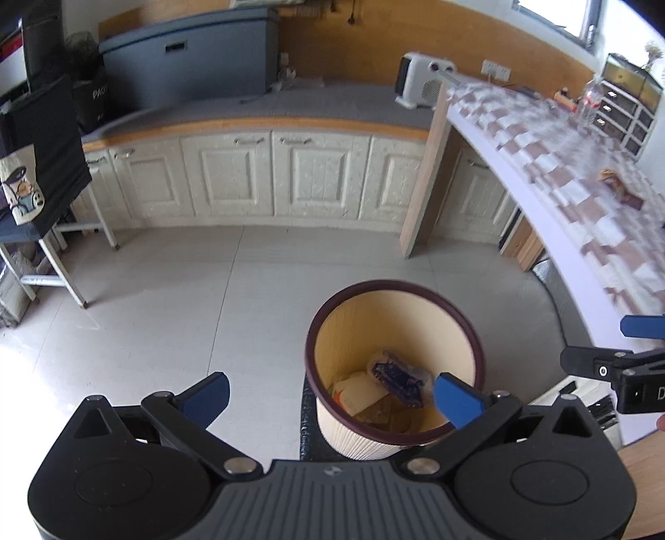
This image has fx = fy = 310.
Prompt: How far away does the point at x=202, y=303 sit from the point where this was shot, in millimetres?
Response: 1025 mm.

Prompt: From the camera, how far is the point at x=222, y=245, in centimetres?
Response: 120.7 cm.

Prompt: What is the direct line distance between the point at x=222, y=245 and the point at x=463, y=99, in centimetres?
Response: 102.1 cm.

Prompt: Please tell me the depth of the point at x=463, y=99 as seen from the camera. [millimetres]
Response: 544 mm.

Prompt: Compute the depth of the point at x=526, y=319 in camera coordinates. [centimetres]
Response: 110.0 cm.

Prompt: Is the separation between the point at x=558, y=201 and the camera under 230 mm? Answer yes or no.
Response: No.

